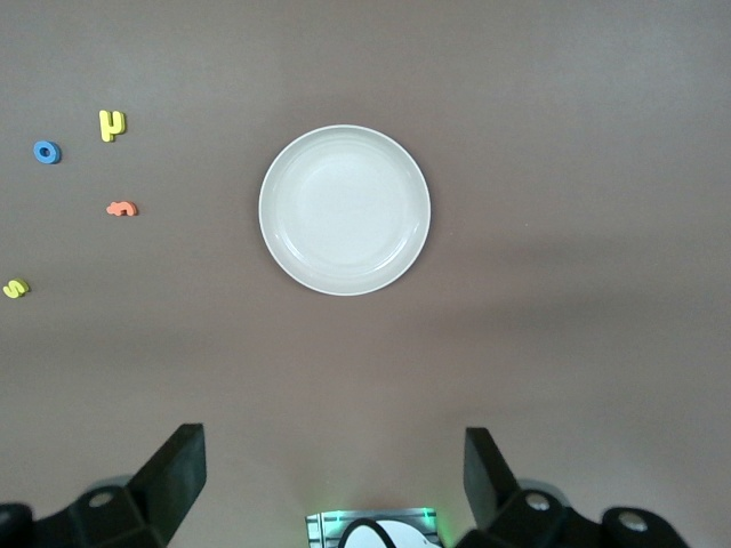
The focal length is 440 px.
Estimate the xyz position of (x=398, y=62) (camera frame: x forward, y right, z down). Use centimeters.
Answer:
(48.9, 3.3, -23.7)

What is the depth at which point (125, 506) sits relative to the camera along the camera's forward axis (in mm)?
105

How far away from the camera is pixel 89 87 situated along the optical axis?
1.610ft

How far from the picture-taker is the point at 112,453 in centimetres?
62.7

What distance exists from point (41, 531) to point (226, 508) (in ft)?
2.103

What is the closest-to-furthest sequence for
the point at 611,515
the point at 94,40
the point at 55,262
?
the point at 611,515
the point at 94,40
the point at 55,262

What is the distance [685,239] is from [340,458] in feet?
1.779

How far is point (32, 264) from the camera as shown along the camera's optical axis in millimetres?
547

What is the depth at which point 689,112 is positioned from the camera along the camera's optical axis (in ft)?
1.663

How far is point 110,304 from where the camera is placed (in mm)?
564

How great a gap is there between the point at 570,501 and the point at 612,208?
0.440m

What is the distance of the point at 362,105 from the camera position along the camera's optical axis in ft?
1.644

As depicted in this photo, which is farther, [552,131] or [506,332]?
[506,332]

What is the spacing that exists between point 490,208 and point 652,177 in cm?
19.8

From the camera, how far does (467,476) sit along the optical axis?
0.144 metres

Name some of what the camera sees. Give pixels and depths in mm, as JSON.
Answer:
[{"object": "beige plate", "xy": [343, 209], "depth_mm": 529}]

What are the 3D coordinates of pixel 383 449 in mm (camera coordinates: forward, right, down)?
(630, 21, 248)

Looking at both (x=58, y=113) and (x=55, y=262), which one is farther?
(x=55, y=262)
